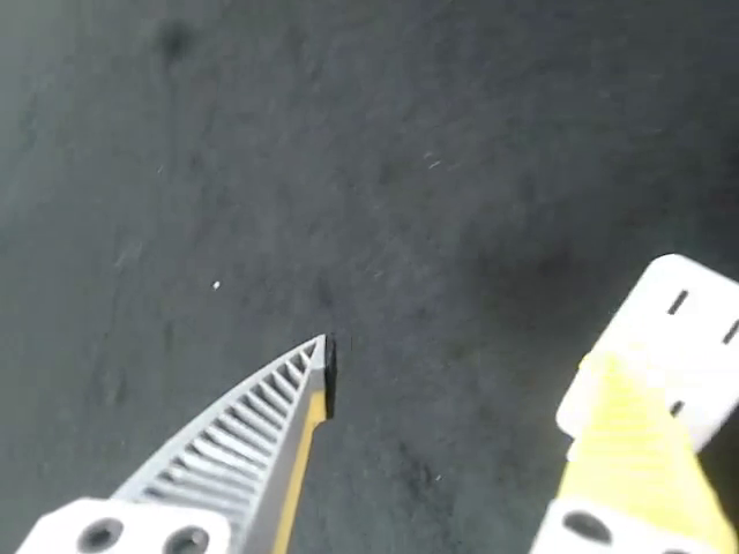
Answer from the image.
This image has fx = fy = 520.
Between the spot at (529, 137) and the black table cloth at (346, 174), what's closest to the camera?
the spot at (529, 137)

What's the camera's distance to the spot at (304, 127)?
~18.9 cm

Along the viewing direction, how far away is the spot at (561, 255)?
~15.2 cm

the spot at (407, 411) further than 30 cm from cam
no

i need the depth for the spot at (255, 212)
~19.7 cm

